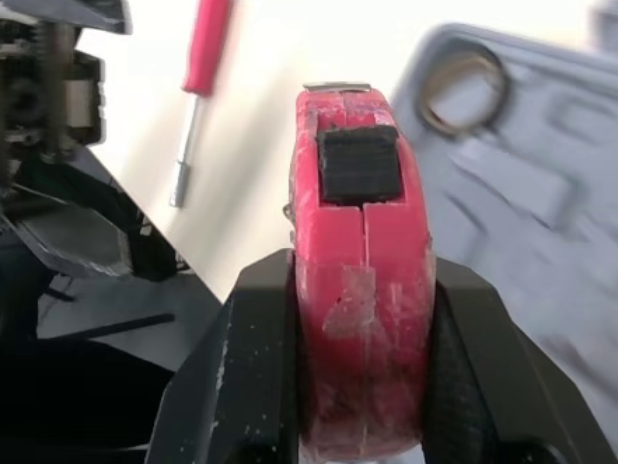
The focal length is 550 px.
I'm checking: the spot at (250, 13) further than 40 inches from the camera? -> No
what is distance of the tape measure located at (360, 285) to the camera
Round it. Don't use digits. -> Three inches
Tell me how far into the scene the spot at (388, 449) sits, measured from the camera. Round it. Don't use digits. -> Three inches
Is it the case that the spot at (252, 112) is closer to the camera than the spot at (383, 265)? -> No
